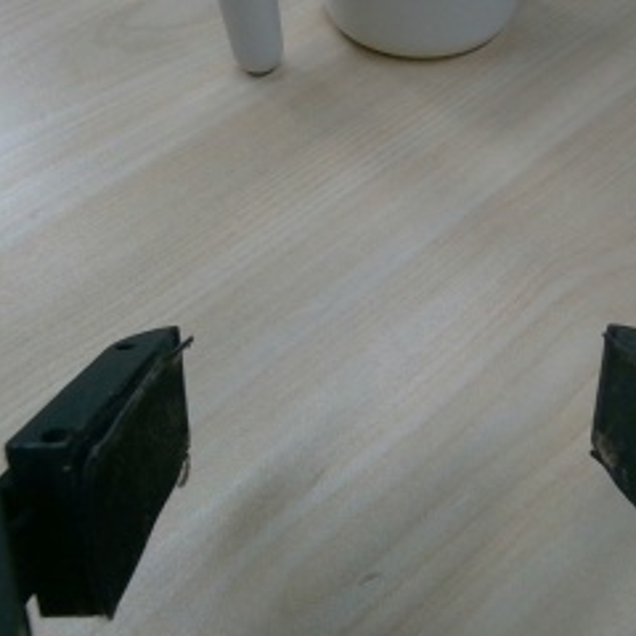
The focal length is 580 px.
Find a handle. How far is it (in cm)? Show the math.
Position in the image: (255, 49)
Endpoints: (229, 39), (279, 34)
Apparent size = sqrt((279 - 229)^2 + (39 - 34)^2) = 50 px
Real size: about 1.6 cm
Distance from the camera = focal length * real size / apparent size = 580 * 1.6 / 50 = 18.6 cm
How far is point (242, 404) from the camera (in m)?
0.136
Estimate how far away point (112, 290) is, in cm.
15.3
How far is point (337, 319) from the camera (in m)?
0.147
